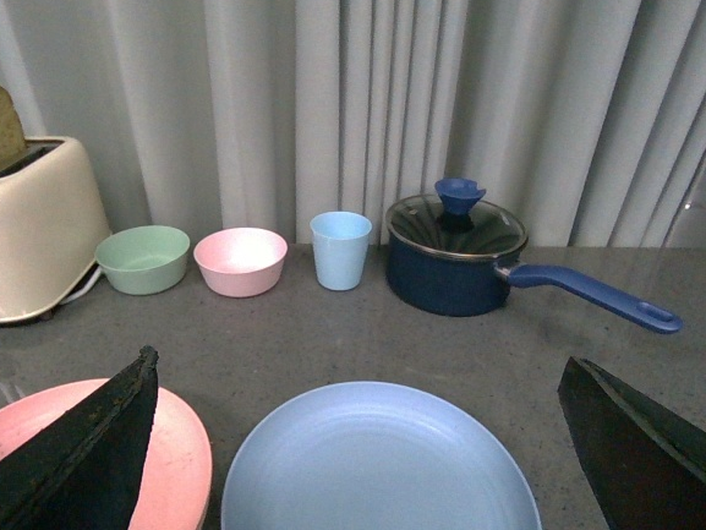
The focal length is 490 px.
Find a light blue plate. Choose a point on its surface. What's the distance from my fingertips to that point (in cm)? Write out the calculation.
Where the fingertips would meet: at (353, 371), depth ≈ 10.0 cm
Light blue plate: at (382, 477), depth ≈ 38.2 cm
Forward = object depth − fingertip depth = 38.2 − 10.0 = 28.2 cm
Right of the fingertips ≈ 4.5 cm
Down from the fingertips ≈ 14.8 cm
Distance = √(forward² + right² + down²) = √(28.2² + 4.5² + 14.8²) = 32.2 cm
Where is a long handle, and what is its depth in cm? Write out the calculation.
Location: (590, 296)
Edges: (504, 265), (680, 322)
Size in the image = √((680 − 504)² + (322 − 265)²) = 185 px
Real size ≈ 17.2 cm
Depth = focal length × real size / size in the image = 490 × 17.2 / 185 = 45.6 cm
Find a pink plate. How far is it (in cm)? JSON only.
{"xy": [178, 453], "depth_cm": 38.2}
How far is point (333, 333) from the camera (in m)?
0.548
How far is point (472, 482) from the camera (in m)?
0.372
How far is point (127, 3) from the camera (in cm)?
55.2
